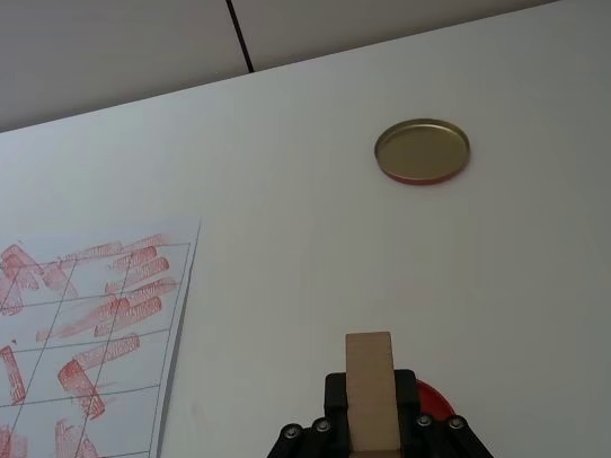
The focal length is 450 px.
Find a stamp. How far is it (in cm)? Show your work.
Location: (371, 397)
Endpoints: (347, 403), (395, 401)
Apparent span = √((395 - 347)² + (403 - 401)²) = 48 px
Real span ≈ 1.7 cm
Distance from the camera = focal length · real span / apparent span = 450 · 1.7 / 48 = 15.9 cm
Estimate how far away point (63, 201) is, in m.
0.32
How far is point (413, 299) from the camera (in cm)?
24.7
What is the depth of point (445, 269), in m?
0.26
